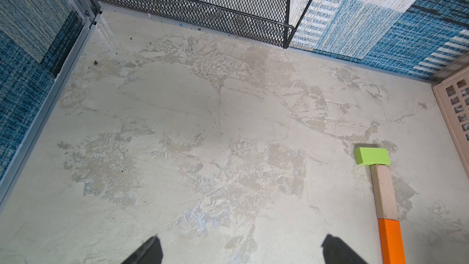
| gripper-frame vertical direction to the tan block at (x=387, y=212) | Down. |
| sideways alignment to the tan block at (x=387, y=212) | Right by 23.8 centimetres. |
